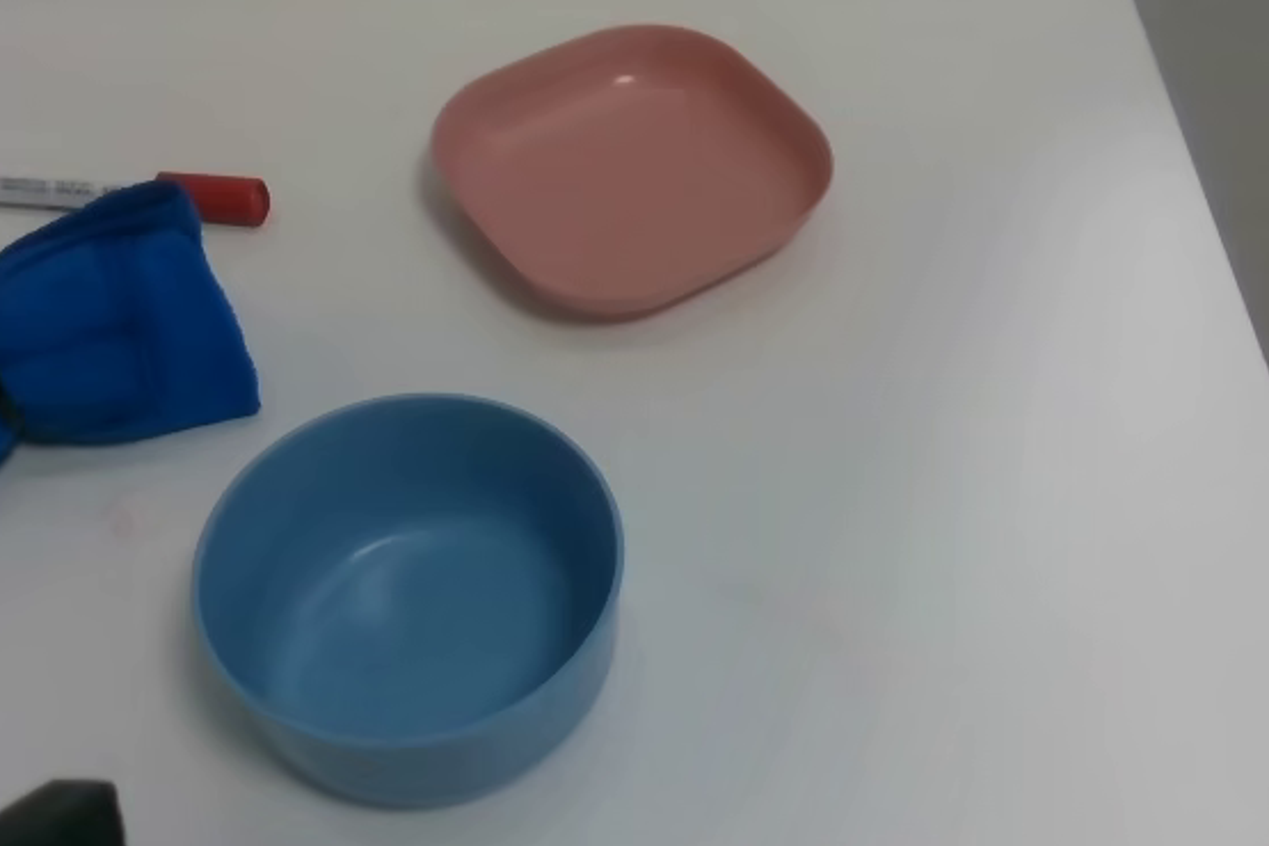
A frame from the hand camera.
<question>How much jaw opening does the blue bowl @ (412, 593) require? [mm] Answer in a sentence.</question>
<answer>In reality, the blue bowl @ (412, 593) is 116 mm wide.</answer>
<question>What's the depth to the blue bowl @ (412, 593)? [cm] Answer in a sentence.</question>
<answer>Measured from the camera, the blue bowl @ (412, 593) is 41.5 cm away.</answer>
